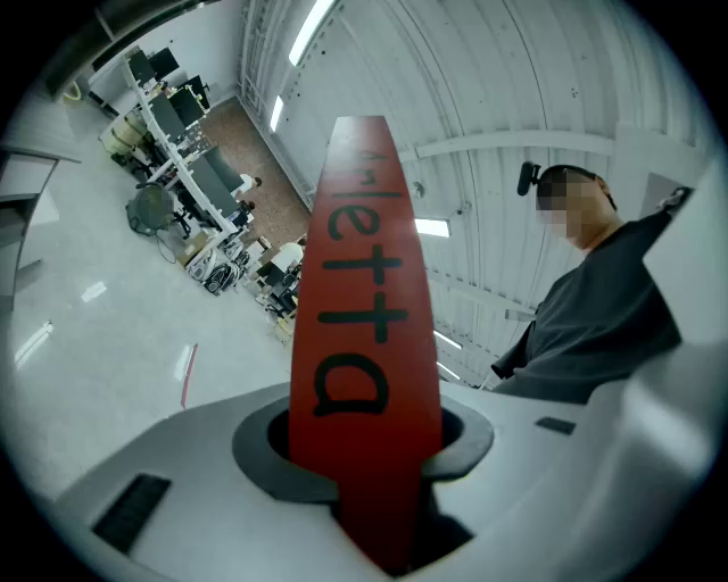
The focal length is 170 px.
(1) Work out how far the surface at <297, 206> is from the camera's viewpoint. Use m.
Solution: 4.71 m
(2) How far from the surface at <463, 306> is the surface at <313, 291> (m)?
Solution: 3.53 m
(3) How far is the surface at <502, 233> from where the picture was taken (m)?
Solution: 1.55 m
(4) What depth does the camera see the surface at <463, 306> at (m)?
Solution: 3.00 m
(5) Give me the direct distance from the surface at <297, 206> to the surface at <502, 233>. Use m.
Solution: 5.15 m
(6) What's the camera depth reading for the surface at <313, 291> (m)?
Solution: 0.07 m
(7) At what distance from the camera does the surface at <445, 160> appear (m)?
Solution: 1.47 m
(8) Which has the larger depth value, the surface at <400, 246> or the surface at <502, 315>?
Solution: the surface at <502, 315>
